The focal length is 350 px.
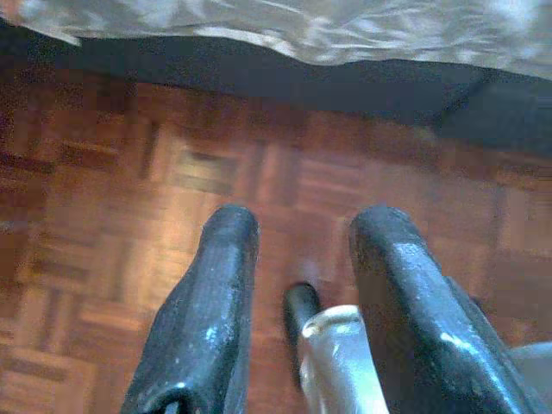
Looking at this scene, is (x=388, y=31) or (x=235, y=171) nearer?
(x=388, y=31)

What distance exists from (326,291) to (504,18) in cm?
49.2

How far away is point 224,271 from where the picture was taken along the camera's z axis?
2.58 inches

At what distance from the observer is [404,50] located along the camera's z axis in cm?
39.5

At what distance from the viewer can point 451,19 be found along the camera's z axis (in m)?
0.343

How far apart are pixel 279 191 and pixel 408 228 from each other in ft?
1.961

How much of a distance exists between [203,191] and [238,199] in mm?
68

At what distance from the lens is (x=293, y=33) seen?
39.3 cm

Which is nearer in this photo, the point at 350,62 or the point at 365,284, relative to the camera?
the point at 365,284

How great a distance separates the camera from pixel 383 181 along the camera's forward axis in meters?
0.684

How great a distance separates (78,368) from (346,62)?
0.694 meters

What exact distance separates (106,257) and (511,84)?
702 millimetres

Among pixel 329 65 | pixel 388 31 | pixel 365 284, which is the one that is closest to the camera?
pixel 365 284

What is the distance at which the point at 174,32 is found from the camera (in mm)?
432

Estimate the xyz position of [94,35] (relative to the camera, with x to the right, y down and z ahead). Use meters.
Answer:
(-0.248, -0.229, 0.466)

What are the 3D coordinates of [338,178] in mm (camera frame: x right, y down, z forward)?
(117, -55, 682)

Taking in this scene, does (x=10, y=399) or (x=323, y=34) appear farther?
(x=10, y=399)

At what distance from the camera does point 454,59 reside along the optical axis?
40.3 centimetres

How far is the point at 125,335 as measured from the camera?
0.647 metres

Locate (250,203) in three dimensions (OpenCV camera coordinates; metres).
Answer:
(-0.054, -0.004, 0.675)

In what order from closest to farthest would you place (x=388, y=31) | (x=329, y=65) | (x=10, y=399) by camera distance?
(x=388, y=31)
(x=329, y=65)
(x=10, y=399)

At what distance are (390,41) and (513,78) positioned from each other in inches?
6.72

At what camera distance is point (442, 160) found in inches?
27.07
